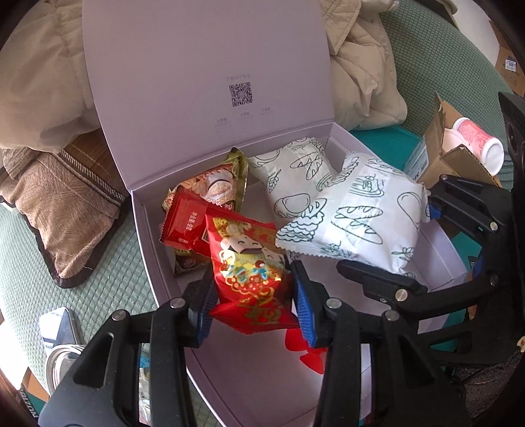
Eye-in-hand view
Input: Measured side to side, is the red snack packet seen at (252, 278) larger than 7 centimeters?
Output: No
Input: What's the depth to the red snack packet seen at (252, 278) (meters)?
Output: 0.091 meters
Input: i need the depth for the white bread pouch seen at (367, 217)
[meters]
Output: 0.093 meters
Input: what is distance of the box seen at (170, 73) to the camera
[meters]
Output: 0.111 meters
